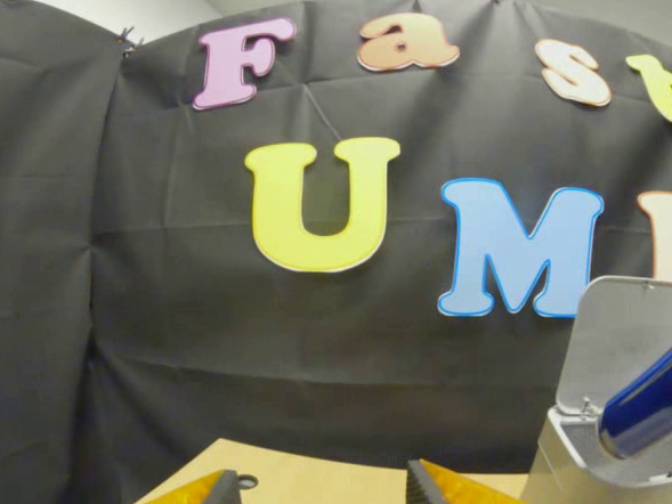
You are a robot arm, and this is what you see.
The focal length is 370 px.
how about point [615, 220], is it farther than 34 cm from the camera Yes
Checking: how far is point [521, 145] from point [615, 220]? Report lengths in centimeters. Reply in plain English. Around 30.5 cm.
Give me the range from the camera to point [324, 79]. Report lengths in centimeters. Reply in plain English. Roughly 91.2 cm.
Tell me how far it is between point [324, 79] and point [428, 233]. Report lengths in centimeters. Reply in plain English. Somewhere around 55.9 cm.
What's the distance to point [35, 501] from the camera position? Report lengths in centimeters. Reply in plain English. Looks like 49.1 cm.
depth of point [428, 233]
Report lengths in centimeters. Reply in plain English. I'd say 78.8 cm.
